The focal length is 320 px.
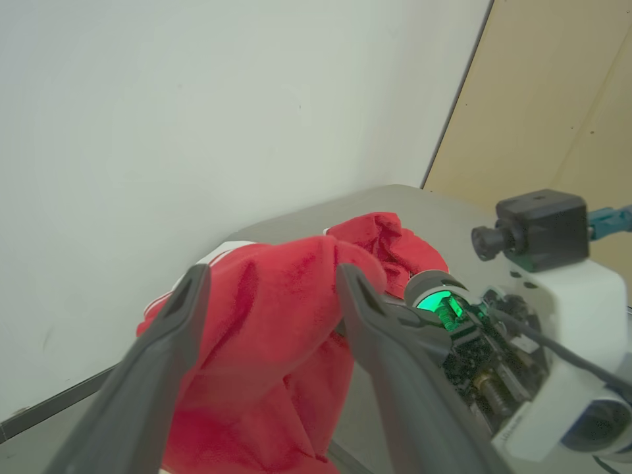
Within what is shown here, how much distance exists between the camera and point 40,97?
33.7 cm

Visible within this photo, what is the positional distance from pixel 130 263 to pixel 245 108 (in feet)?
1.203

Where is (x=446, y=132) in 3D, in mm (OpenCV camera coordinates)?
(645, -518, 1655)

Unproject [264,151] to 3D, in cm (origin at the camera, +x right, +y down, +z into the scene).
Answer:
(-11.5, -19.1, 71.3)

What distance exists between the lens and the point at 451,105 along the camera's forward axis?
5.306 feet

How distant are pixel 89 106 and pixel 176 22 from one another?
6.84 inches

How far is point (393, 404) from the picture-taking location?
0.070m

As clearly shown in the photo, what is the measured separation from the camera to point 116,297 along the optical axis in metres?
0.557

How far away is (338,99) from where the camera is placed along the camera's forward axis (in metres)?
0.851

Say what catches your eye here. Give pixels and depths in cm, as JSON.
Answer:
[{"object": "garment", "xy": [267, 329], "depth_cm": 12.0}]

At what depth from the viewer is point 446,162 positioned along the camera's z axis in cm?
169.8

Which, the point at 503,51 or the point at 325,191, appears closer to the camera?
the point at 325,191

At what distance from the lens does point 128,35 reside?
38.5cm

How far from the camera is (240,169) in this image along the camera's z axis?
2.213ft

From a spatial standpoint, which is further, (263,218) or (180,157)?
(263,218)

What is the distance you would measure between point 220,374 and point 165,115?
0.485 m

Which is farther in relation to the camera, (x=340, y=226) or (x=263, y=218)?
(x=263, y=218)

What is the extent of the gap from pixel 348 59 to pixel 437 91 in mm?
765
